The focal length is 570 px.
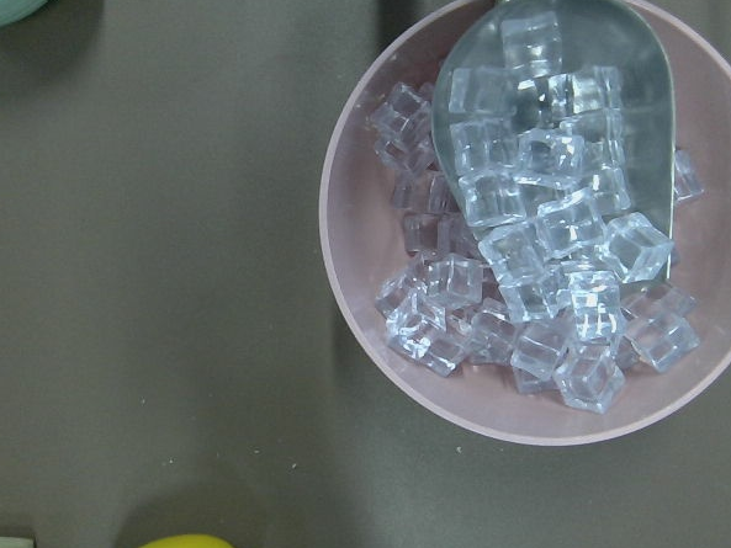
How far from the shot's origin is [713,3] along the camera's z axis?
0.339 metres

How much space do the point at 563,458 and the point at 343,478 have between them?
132mm

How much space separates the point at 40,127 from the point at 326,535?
29.9cm

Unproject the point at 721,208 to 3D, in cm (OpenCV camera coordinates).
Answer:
(17.2, -3.2, 27.1)

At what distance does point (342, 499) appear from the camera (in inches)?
13.48

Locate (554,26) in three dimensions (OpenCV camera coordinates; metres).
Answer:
(0.081, -0.107, 0.243)

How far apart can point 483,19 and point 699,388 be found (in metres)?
0.180

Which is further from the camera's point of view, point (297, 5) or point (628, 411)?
point (297, 5)

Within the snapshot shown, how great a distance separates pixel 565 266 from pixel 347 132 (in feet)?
0.375

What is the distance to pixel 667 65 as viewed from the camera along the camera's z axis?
8.73 inches

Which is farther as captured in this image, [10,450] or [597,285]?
[10,450]

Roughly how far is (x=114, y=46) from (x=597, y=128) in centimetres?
28.1

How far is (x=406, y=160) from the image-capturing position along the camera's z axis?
28.6 centimetres

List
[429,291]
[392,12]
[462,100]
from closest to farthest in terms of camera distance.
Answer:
[462,100], [429,291], [392,12]

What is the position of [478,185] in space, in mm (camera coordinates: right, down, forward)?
(51, -40, 255)

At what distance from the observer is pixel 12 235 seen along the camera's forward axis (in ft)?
1.136

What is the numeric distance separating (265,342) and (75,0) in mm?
237

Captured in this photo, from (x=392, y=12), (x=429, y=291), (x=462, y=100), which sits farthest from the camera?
(x=392, y=12)

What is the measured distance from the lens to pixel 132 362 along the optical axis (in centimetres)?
34.5

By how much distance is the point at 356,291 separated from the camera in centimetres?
27.2

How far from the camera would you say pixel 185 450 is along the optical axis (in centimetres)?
34.5

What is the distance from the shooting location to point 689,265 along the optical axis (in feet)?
0.944

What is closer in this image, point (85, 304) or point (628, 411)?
point (628, 411)
